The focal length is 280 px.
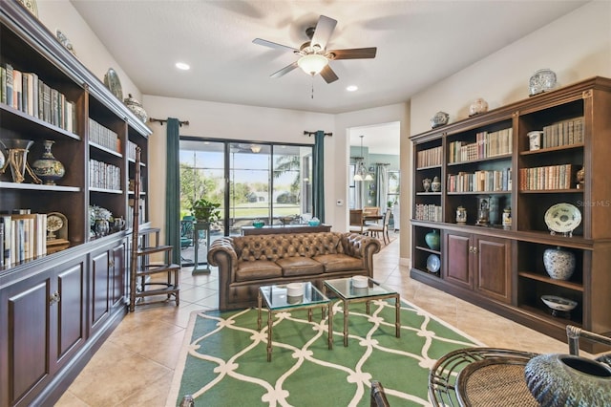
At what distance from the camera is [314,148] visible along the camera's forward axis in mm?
6191

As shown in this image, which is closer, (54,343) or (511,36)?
(54,343)

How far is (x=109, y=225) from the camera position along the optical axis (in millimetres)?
3070

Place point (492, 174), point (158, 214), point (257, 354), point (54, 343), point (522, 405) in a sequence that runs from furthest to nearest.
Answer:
point (158, 214), point (492, 174), point (257, 354), point (54, 343), point (522, 405)

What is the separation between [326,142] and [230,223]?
8.80 ft

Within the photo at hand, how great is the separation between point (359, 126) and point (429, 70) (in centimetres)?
213

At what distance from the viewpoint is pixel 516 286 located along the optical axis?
3094mm

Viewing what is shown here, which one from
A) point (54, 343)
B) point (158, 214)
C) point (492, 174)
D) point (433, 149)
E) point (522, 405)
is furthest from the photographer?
point (158, 214)

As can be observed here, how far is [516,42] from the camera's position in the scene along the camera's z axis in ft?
11.1

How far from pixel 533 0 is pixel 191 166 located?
5413 millimetres

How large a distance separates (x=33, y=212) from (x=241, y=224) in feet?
12.5

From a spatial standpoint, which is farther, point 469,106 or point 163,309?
point 469,106

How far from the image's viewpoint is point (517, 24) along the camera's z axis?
303cm

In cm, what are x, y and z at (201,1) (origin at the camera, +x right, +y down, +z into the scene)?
(-96, -188, 265)

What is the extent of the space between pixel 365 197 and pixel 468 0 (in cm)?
867

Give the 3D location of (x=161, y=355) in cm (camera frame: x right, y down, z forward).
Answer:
(-121, 129, 241)

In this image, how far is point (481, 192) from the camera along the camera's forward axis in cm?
356

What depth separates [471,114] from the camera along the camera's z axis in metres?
3.68

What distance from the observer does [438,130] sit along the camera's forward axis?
4168 mm

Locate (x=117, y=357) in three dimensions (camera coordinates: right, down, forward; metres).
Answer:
(-1.57, 1.29, 2.38)

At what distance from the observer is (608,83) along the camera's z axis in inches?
96.1

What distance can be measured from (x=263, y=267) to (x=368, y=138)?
665 cm

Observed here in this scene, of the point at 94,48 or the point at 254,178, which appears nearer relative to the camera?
the point at 94,48
